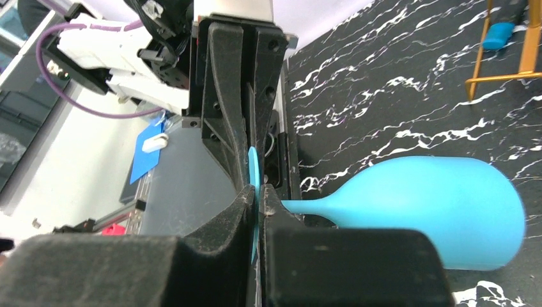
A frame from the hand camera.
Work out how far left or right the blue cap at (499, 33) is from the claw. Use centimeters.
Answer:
Right 32.2 centimeters.
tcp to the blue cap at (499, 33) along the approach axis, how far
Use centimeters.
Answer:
About 28.1 centimeters.
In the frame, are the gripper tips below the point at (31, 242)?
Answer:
No.
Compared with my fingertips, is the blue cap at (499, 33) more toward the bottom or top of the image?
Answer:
Top.
